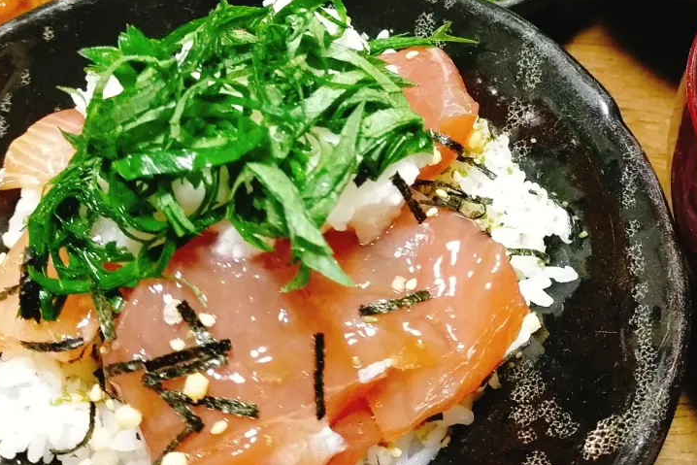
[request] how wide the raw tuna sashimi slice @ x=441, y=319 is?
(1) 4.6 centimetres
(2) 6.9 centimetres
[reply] 1
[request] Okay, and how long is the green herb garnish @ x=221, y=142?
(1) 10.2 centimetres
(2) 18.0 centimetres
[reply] 1
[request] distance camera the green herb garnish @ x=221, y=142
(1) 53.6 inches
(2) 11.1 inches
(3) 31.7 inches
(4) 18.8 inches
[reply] 2
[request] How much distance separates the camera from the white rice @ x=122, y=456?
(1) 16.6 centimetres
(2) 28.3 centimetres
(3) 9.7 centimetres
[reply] 2
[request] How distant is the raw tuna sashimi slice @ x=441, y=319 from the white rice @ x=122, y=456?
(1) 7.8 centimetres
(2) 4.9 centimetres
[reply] 1
